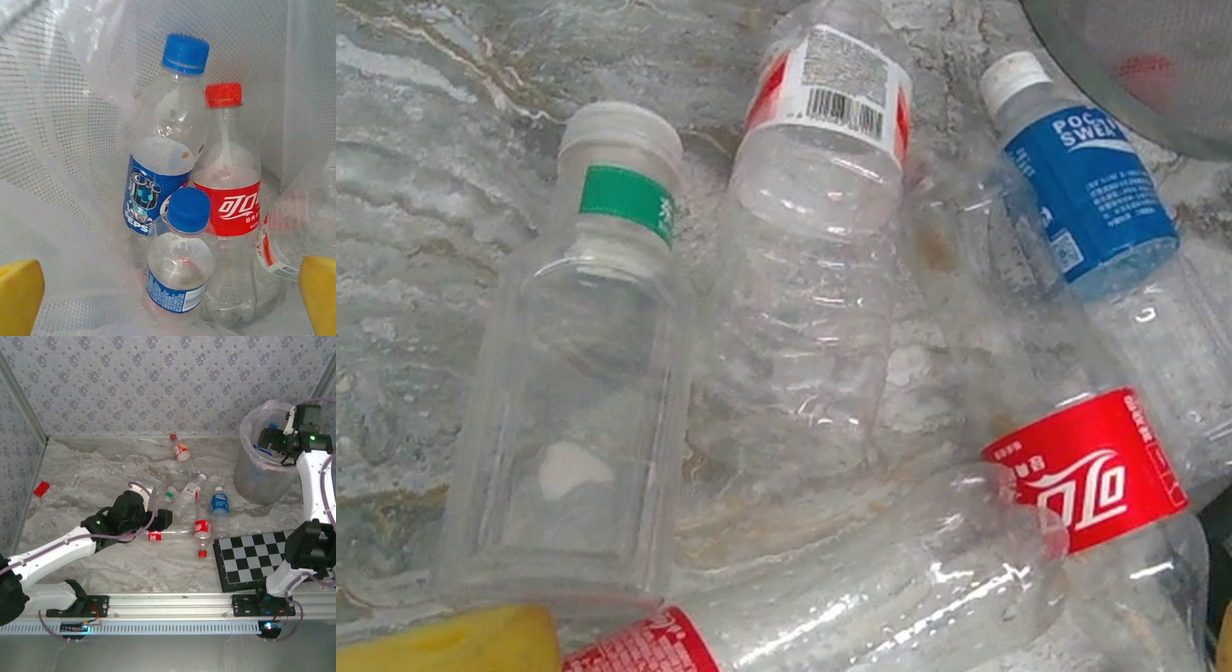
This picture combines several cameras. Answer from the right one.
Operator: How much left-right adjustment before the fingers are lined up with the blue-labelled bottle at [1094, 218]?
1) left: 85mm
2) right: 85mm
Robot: 2)
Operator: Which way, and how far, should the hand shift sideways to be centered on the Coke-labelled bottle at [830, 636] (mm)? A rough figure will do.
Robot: left: 14mm
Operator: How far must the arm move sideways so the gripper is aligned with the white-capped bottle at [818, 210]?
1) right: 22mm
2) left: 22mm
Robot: 2)
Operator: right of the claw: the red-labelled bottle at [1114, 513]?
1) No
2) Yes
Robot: 2)
